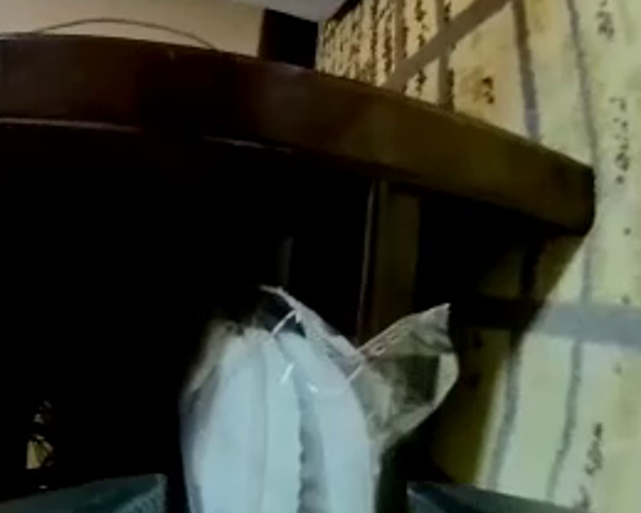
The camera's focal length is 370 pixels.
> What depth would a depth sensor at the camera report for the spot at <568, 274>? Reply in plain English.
About 16.4 centimetres from the camera.
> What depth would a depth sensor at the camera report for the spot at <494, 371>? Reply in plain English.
About 19.5 centimetres from the camera.
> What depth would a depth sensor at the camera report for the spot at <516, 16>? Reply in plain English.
About 21.3 centimetres from the camera.
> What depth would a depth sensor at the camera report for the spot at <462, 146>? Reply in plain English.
About 13.7 centimetres from the camera.
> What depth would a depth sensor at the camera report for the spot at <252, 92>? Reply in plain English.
About 11.2 centimetres from the camera.
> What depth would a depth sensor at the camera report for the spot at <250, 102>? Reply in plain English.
About 11.1 centimetres from the camera.
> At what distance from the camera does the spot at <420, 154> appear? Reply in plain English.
It's roughly 13.1 centimetres from the lens.
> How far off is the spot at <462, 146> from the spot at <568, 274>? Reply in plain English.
Looks like 8.6 centimetres.
